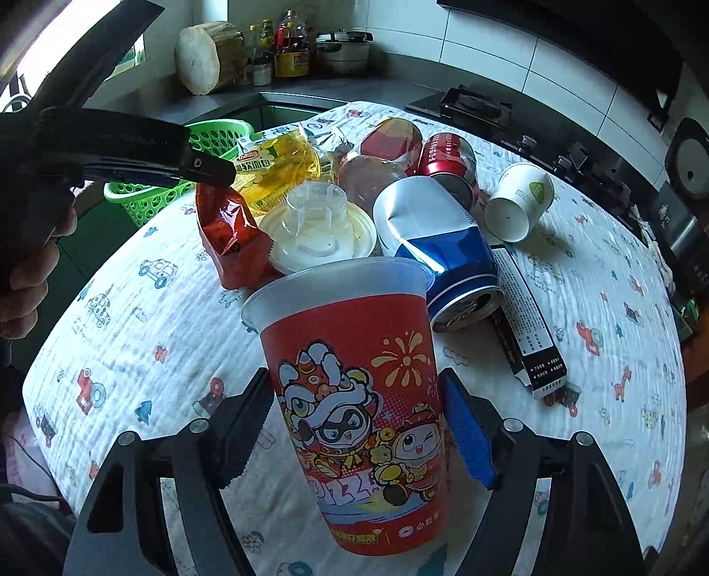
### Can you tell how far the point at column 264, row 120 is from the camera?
About 68.3 cm

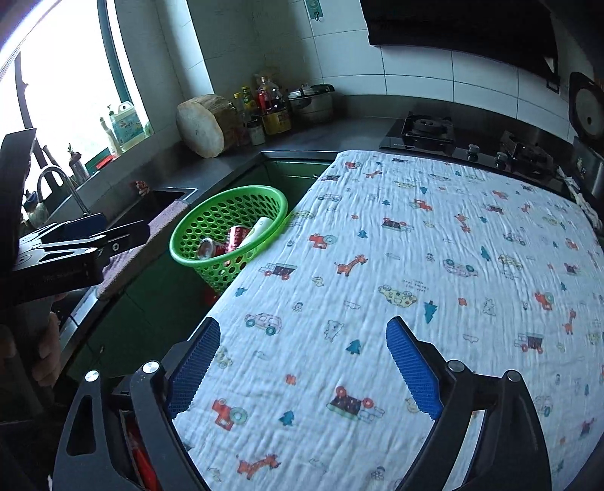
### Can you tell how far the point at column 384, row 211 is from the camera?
About 39.5 cm

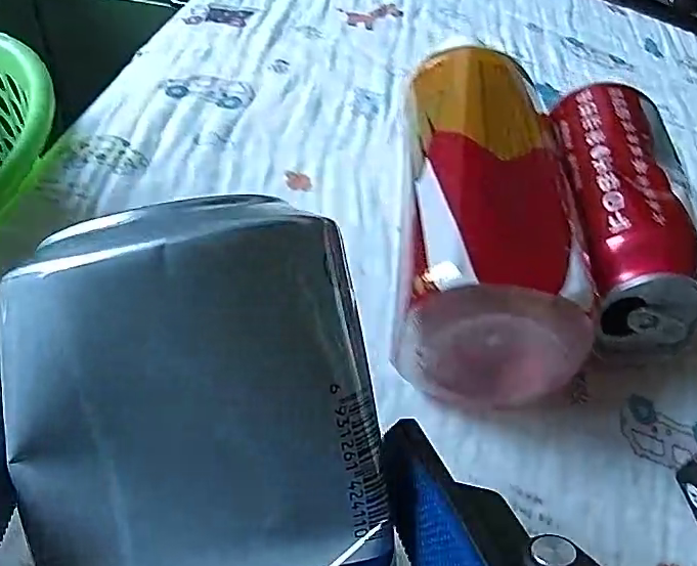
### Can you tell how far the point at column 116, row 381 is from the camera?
About 9.4 cm

